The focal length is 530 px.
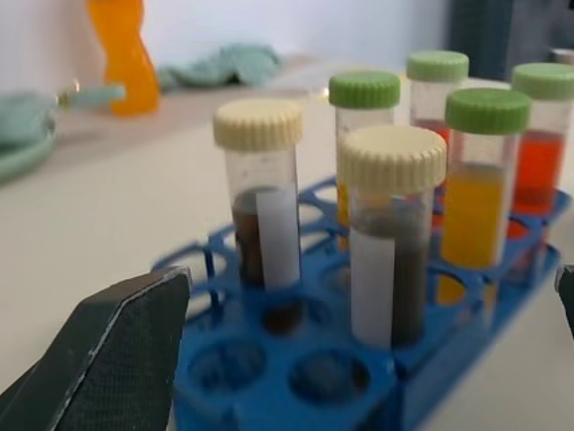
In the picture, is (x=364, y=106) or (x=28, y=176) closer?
(x=364, y=106)

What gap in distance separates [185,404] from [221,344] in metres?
0.025

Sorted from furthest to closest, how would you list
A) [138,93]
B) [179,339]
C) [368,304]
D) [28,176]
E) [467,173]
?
[138,93]
[28,176]
[467,173]
[368,304]
[179,339]

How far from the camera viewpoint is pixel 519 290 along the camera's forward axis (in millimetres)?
278

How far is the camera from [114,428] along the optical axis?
69mm

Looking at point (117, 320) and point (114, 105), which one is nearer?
point (117, 320)

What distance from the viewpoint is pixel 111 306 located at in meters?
0.075

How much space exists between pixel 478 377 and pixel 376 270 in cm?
9.6

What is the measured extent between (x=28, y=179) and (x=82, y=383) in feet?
1.583

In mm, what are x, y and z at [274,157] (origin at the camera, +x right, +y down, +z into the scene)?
(-4, -21, 198)

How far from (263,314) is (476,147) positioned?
108mm

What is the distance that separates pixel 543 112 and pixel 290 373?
17.9cm

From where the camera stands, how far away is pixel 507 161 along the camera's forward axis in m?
0.208

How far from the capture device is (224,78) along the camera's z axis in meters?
0.775

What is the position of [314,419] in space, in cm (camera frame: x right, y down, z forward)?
(0.8, 6.2, 15.7)

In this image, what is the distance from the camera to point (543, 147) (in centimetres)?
25.9

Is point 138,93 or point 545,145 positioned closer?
point 545,145

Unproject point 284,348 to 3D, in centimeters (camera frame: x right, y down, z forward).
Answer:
(0.0, 4.7, 18.7)

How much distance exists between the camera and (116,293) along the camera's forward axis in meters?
0.081

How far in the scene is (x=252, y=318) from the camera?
207 mm

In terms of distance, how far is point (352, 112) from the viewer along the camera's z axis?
243mm

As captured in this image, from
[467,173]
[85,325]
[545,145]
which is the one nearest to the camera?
[85,325]

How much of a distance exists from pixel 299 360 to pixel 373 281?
0.037 m
